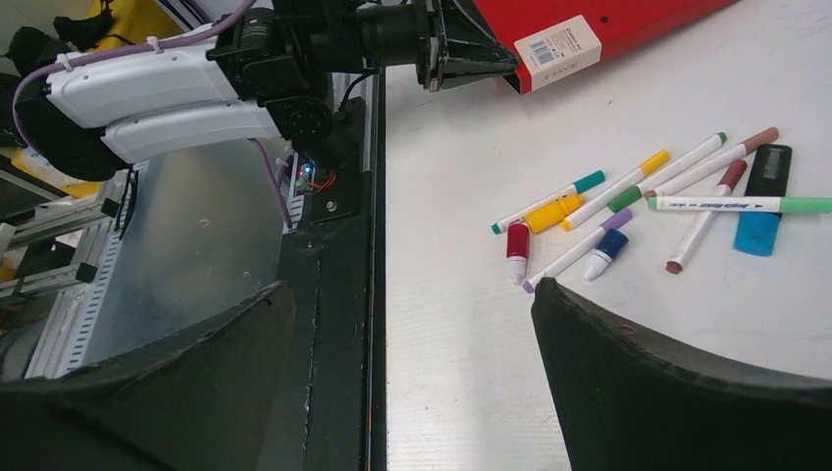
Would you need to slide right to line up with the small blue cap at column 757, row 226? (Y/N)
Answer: Y
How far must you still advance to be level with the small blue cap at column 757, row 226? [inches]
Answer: approximately 5.7 in
